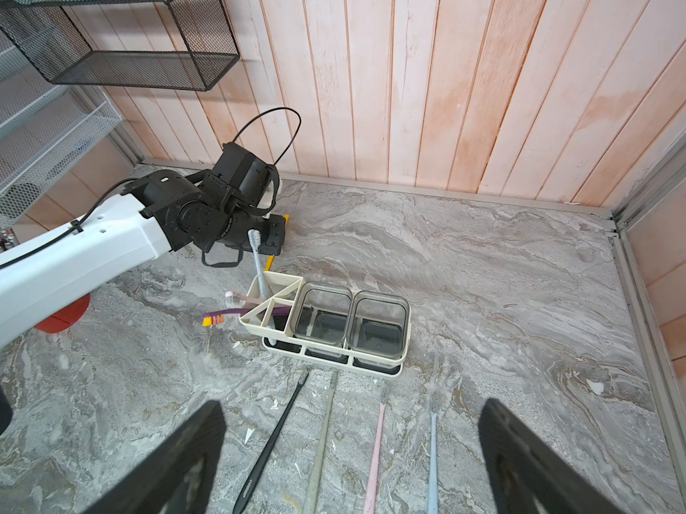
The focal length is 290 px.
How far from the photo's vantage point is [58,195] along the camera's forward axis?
68.2 cm

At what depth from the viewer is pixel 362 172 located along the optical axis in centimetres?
67.8

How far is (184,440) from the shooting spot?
0.08 meters

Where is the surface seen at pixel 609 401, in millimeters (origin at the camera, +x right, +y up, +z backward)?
(382, -192, -397)

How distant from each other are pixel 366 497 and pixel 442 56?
1.999 ft

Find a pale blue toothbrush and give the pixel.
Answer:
[257, 262]

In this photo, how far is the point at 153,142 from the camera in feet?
2.65

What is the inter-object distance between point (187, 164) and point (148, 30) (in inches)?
11.60

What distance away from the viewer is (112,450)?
1.457 ft

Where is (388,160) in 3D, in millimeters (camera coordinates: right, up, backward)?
(100, 199, -629)

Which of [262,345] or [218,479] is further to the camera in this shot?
[262,345]

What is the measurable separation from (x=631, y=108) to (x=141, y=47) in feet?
2.93

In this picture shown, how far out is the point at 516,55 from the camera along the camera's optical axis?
421 mm

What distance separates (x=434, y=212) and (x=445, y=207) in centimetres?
2.6

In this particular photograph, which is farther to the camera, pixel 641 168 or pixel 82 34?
pixel 82 34

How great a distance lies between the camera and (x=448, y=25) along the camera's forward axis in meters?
0.42

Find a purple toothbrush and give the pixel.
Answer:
(237, 310)

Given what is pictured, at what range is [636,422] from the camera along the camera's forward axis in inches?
15.02

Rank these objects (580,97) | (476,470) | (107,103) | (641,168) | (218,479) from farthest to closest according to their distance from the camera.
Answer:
(107,103) > (641,168) > (580,97) > (218,479) > (476,470)
